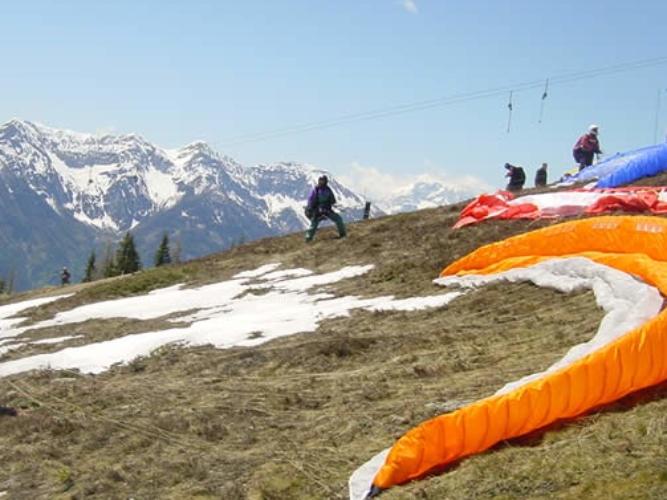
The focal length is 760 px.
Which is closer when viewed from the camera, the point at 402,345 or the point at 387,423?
the point at 387,423

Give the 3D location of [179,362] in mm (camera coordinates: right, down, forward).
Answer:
(-3172, 2326, 15721)

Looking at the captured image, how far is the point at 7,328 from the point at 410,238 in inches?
535

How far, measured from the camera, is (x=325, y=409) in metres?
11.4

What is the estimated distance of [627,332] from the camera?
1034cm

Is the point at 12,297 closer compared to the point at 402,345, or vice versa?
the point at 402,345

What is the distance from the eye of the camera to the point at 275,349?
50.1 ft

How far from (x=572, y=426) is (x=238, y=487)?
3.91 meters

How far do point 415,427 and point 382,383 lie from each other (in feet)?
9.45

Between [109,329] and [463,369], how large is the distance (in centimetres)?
1233

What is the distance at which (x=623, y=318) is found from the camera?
11279 mm

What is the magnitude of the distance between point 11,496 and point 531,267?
38.3ft

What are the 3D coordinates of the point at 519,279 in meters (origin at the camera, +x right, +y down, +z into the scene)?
(4.11, 0.65, 16.93)

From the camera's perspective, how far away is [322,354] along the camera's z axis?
1416 centimetres

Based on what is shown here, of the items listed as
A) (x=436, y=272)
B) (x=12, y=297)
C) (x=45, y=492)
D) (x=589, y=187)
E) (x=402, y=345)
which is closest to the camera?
(x=45, y=492)

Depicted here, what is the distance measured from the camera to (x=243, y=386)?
43.5 ft

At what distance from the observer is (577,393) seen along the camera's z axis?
28.8 feet

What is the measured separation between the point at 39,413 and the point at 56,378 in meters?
2.50

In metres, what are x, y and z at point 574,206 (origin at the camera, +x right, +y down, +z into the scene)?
(7.20, -1.30, 22.82)

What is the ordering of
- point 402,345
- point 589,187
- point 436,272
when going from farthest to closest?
point 589,187 → point 436,272 → point 402,345

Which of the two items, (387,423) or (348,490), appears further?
(387,423)

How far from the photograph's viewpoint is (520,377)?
35.5ft

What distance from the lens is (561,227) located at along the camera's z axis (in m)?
18.4
